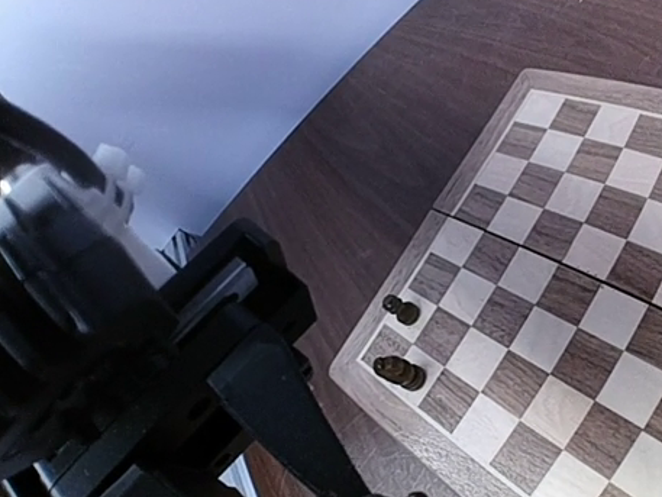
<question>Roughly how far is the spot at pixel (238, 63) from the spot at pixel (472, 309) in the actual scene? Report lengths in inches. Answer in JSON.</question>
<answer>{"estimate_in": 17.4}</answer>
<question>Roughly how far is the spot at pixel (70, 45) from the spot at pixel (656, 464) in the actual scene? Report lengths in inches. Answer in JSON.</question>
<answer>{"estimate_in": 26.1}</answer>
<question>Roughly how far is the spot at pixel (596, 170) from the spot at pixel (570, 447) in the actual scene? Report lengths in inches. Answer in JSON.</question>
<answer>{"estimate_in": 6.7}</answer>
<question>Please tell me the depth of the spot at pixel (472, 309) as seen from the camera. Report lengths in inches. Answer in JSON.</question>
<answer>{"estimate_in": 11.6}</answer>
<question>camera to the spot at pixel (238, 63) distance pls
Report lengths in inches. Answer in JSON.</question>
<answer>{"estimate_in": 22.7}</answer>
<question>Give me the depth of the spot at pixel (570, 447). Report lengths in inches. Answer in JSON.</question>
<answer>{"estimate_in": 8.4}</answer>
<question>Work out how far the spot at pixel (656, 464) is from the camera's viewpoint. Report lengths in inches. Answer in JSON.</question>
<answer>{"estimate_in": 7.1}</answer>
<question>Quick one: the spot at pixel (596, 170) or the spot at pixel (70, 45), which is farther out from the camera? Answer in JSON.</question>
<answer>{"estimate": "spot at pixel (70, 45)"}</answer>
